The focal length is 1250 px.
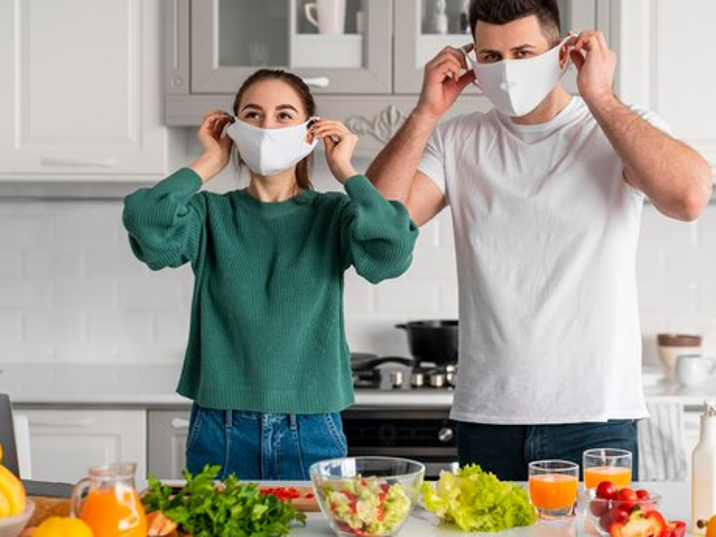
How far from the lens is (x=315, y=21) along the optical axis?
357 centimetres

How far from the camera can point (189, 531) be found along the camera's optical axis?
5.57 feet

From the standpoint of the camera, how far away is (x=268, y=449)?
2.17m

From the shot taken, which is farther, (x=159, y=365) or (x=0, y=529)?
(x=159, y=365)

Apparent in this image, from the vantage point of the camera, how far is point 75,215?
13.0ft

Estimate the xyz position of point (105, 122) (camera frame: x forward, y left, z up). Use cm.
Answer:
(357, 72, 41)

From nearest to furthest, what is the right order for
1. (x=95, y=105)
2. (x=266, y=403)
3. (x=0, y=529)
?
1. (x=0, y=529)
2. (x=266, y=403)
3. (x=95, y=105)

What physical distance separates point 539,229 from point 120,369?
1.86 metres

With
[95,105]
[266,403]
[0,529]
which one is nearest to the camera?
[0,529]

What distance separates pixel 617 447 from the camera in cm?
220

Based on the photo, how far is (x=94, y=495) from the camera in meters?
1.56

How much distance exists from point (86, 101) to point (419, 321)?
46.5 inches

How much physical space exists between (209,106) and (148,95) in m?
0.19

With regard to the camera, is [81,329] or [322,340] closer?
[322,340]

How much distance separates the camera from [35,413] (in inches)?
131

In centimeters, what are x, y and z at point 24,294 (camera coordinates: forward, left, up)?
(397, 105, -8)

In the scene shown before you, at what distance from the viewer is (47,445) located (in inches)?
132

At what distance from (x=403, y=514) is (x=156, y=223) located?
0.77 m

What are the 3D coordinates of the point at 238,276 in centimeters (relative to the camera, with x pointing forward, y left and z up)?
(223, 21, -1)

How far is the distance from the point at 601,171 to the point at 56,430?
173cm

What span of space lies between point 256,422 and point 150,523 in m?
0.55

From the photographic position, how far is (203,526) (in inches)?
66.5

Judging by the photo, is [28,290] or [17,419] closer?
[17,419]
